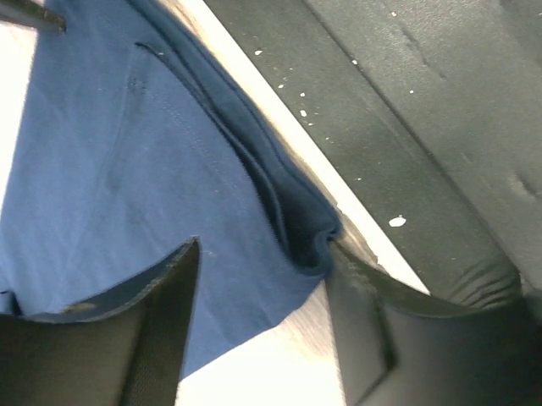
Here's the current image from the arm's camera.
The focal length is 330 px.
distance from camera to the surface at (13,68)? 24.3 cm
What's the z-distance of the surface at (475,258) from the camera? 13.0 cm
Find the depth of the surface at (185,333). 12.0 cm
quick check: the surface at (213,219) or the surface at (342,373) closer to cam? The surface at (342,373)
